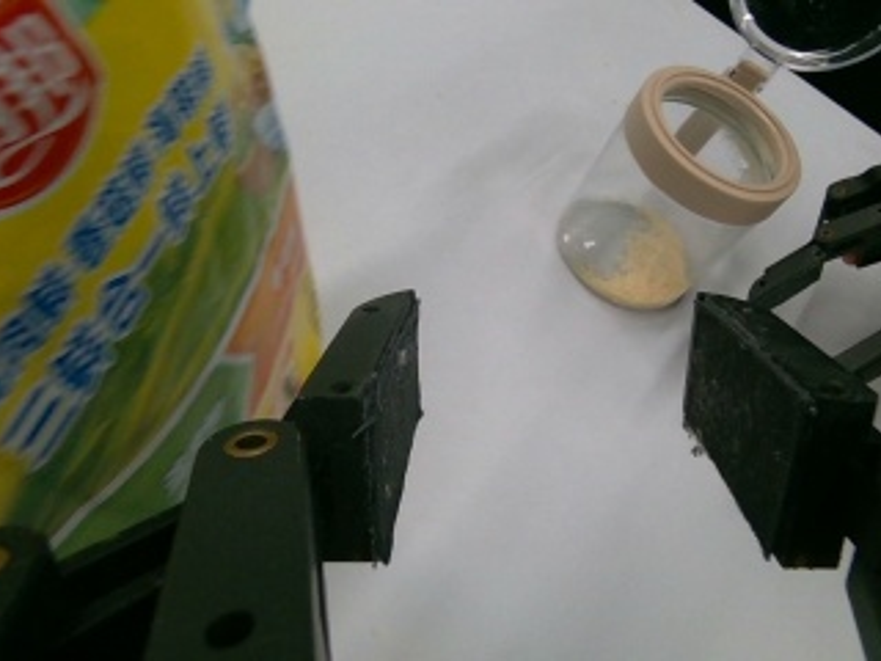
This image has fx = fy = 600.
The jar @ 692,174 width, in millimetres? Reply in plain English. Answer: The true width of the jar @ 692,174 is 71 millimetres.
How long does the jar @ 692,174 measure from end to end, in millimetres? Reply in plain English. Answer: The longest visible dimension of the jar @ 692,174 is 117 millimetres.
